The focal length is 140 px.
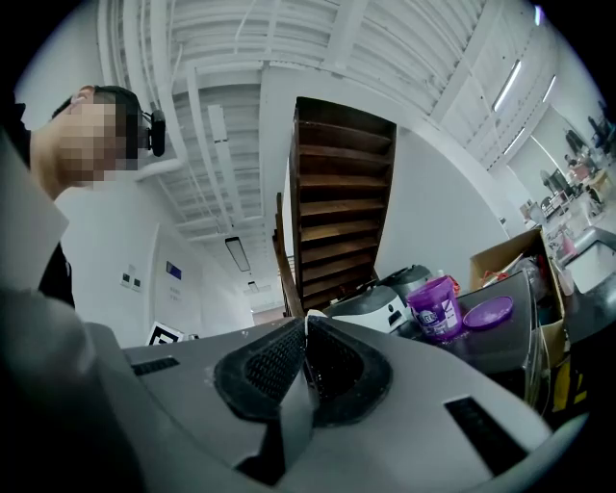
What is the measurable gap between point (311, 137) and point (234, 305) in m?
3.712

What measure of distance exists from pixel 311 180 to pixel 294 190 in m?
0.197

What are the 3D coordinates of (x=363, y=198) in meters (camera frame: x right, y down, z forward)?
(0.704, -0.591, 1.694)

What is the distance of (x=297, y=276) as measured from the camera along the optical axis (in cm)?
173.6

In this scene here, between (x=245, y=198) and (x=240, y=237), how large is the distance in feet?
2.878

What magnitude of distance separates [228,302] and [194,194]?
2.456 metres

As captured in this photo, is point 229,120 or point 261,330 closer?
point 261,330

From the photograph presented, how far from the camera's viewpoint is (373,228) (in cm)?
184.0

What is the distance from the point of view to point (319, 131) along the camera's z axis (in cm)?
110.4

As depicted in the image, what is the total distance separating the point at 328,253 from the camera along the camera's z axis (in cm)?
176.3

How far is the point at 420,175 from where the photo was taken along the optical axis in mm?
1257

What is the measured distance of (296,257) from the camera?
1.600m

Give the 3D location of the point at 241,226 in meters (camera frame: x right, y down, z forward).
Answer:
(-1.042, -0.309, 2.178)

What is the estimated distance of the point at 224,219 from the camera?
1.567 meters

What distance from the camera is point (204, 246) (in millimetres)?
2241

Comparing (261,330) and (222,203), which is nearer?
(261,330)

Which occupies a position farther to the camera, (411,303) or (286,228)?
(286,228)

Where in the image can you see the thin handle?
(306, 325)
